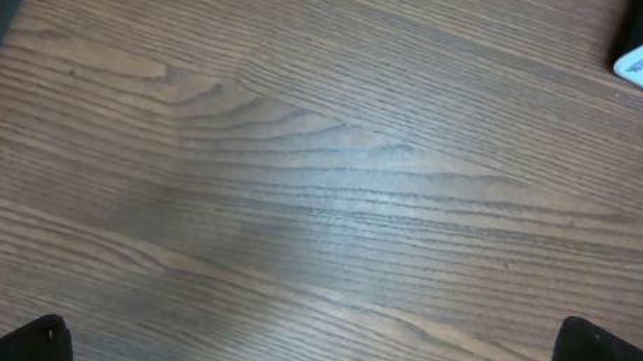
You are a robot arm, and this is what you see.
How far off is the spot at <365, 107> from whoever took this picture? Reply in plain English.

The image puts the spot at <365, 107> at a depth of 33.9 centimeters.

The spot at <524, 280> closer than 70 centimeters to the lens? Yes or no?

yes

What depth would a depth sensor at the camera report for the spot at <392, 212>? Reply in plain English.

The spot at <392, 212> sits 33.9 centimeters from the camera.

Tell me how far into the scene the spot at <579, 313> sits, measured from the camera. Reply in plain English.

The depth of the spot at <579, 313> is 35.5 centimeters.

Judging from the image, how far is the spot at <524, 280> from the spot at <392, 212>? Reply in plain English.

From the spot at <524, 280> to the spot at <392, 212> it is 11.5 centimeters.

